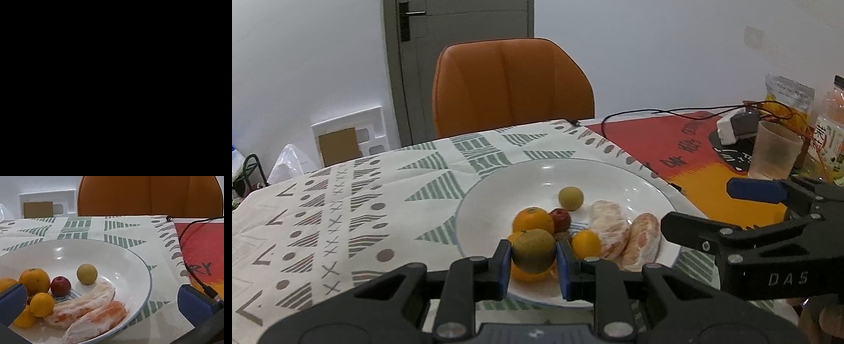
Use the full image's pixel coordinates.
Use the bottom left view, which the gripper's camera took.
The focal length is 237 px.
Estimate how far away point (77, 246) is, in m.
0.333
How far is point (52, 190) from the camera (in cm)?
176.3
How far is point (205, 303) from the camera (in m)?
0.097
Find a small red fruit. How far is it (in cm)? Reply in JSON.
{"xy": [60, 285], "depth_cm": 26.7}
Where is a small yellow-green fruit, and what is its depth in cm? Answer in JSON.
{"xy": [86, 273], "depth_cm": 28.7}
